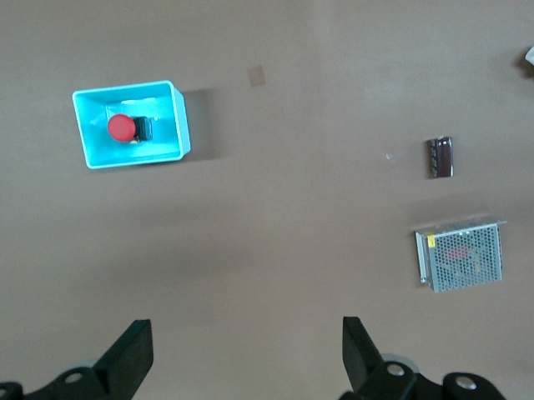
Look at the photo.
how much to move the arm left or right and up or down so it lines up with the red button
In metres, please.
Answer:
0.196 metres left / 0.143 metres up.
